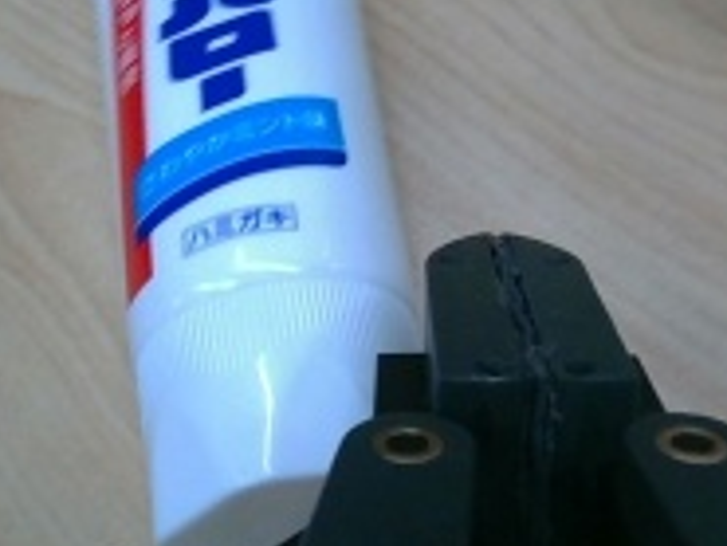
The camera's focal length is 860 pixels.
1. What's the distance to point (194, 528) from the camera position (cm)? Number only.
9.7
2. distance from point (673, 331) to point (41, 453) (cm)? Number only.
10.3
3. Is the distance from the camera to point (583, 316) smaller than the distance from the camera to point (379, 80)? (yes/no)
Yes.
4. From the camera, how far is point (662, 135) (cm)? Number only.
15.2
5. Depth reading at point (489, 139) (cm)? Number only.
15.7
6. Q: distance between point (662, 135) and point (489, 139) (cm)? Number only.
3.2
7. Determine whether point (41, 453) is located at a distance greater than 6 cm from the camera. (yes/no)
Yes.
